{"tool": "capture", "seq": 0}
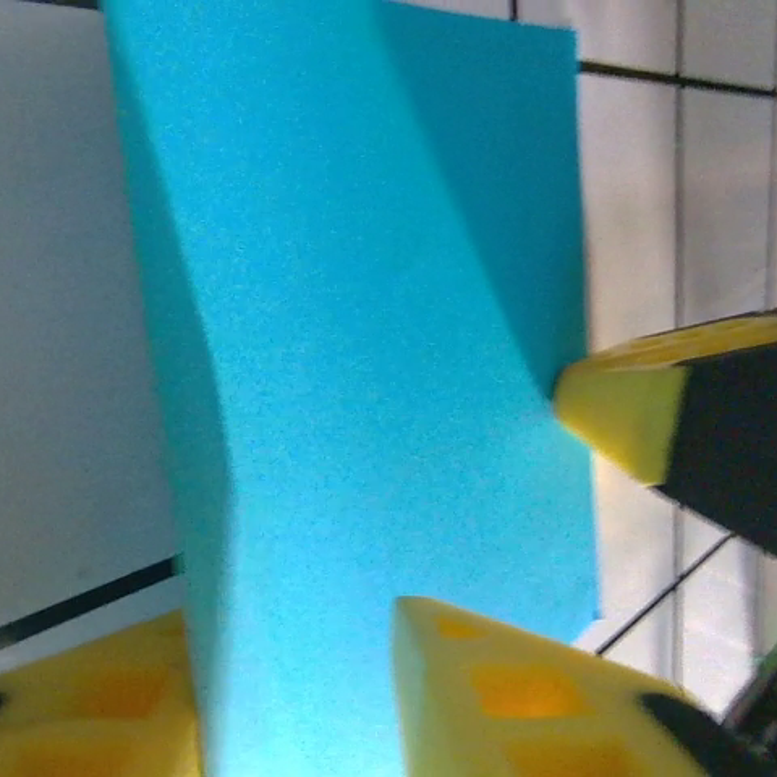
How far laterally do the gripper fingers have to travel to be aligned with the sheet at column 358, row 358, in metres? 0.009 to the right
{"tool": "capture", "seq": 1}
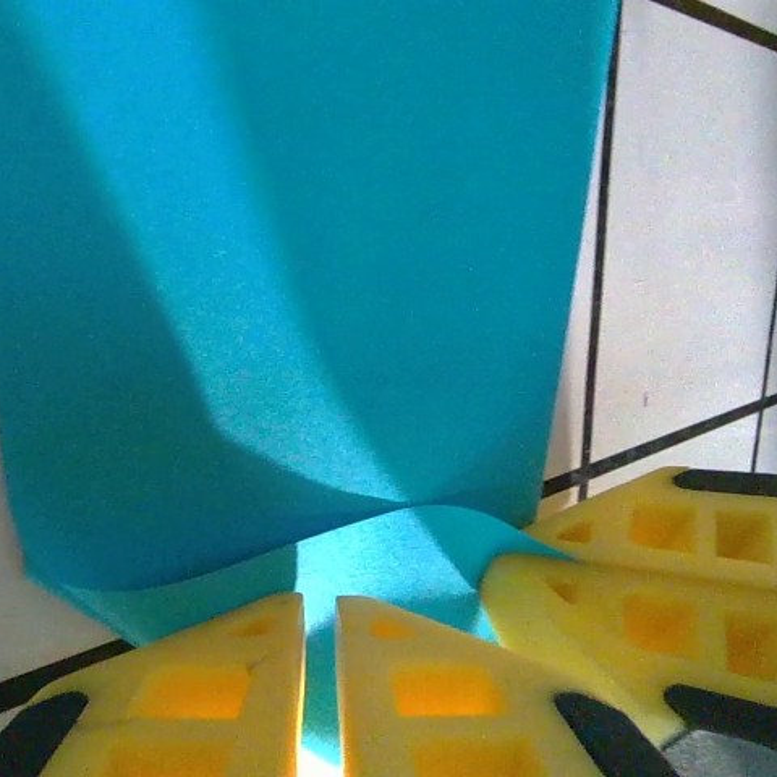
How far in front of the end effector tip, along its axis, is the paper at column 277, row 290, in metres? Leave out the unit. 0.016
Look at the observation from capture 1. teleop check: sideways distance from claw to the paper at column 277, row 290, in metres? 0.006 to the left
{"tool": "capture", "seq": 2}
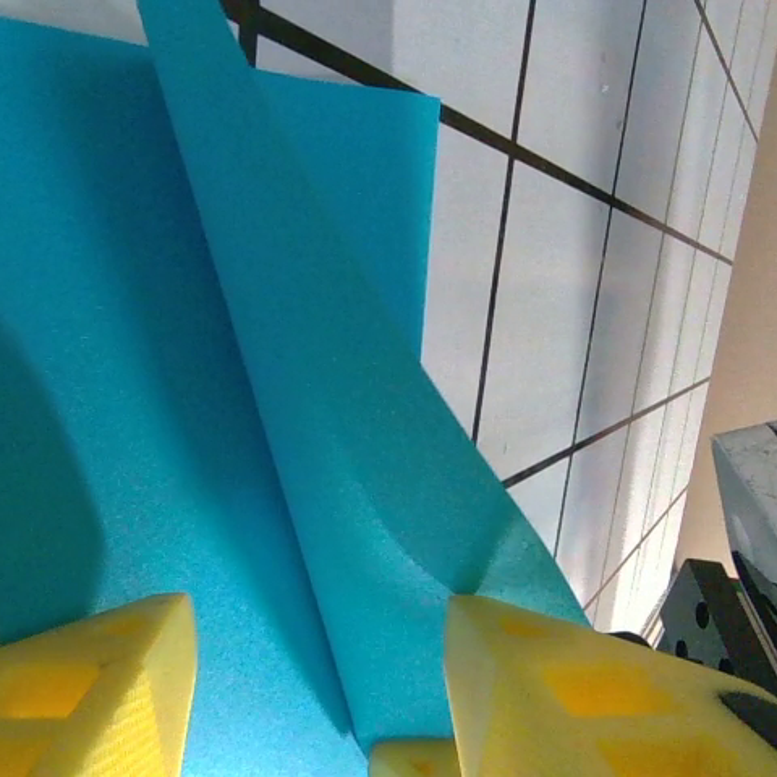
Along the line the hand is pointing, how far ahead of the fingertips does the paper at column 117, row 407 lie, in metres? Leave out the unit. 0.009
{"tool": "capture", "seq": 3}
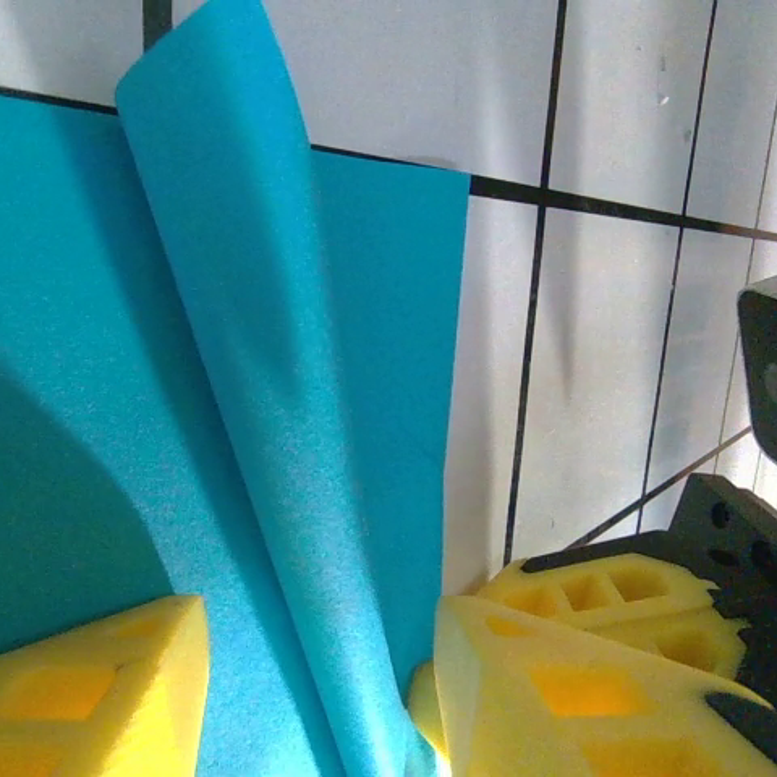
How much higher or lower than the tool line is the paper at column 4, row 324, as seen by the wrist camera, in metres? 0.048 up
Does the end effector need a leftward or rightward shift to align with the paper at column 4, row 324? left
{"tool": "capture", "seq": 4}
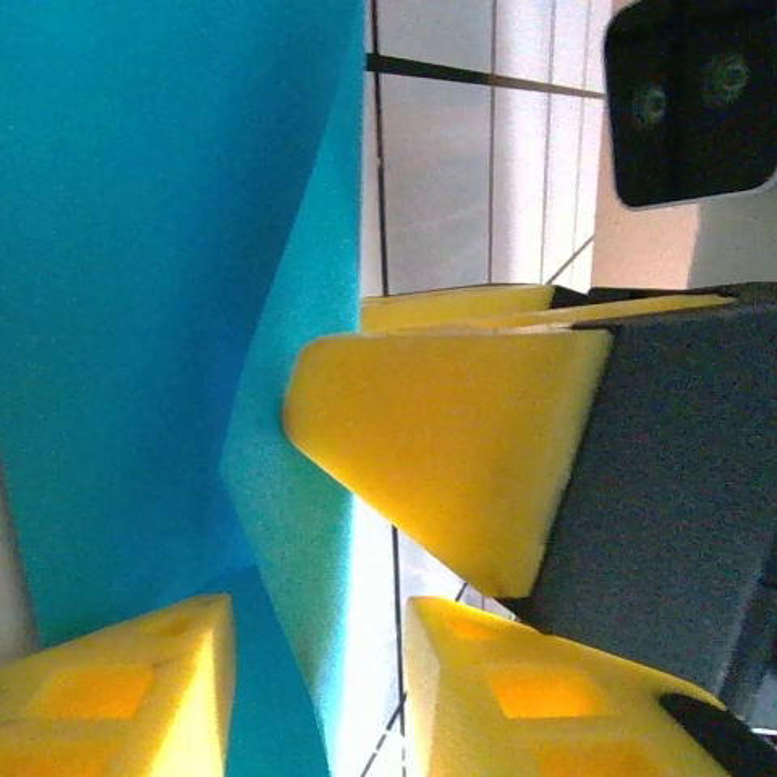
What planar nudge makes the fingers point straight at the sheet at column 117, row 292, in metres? 0.028 to the left and 0.045 up
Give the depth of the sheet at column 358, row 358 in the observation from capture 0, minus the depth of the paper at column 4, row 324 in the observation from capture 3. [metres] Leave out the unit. 0.072
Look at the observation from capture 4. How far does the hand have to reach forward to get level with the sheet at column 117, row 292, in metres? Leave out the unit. 0.017
